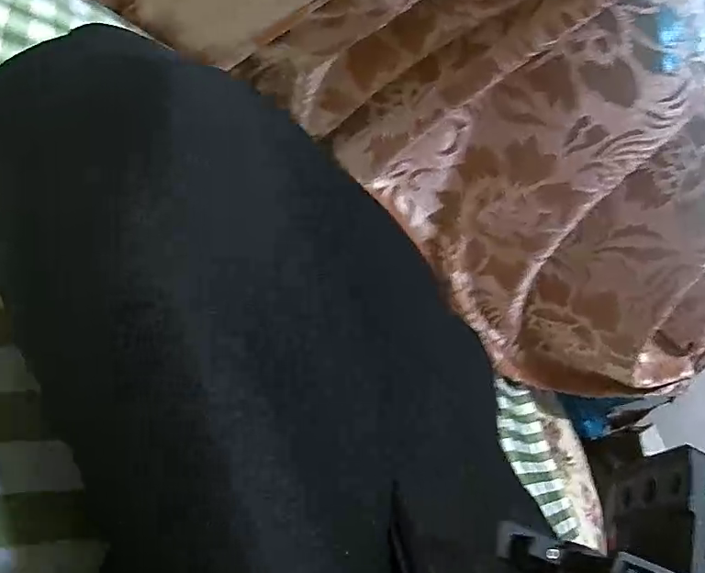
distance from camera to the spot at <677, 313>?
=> 789 millimetres
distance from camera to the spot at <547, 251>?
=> 602 millimetres
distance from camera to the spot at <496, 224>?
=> 582 millimetres
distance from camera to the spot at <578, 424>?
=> 959 millimetres
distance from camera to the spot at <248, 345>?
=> 97 millimetres
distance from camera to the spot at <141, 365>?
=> 85 millimetres
